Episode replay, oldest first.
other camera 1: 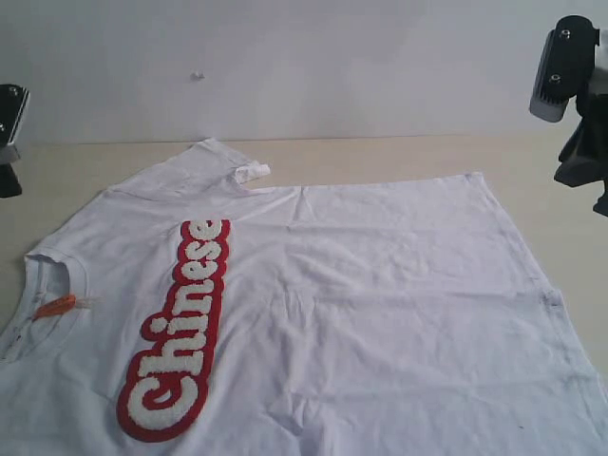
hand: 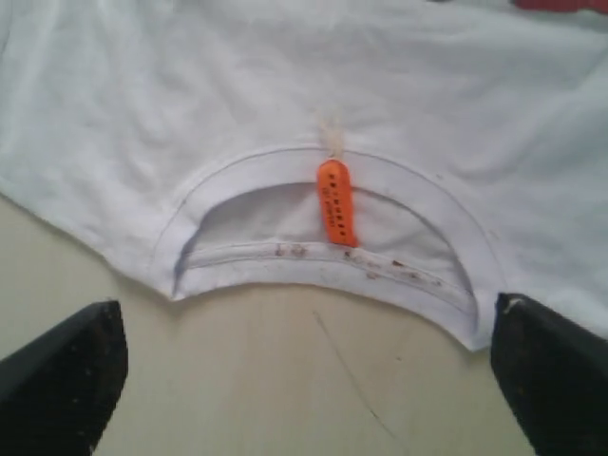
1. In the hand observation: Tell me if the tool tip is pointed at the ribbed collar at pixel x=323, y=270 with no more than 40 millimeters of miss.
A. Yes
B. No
B. No
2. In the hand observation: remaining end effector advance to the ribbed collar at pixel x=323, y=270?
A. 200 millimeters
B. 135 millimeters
B. 135 millimeters
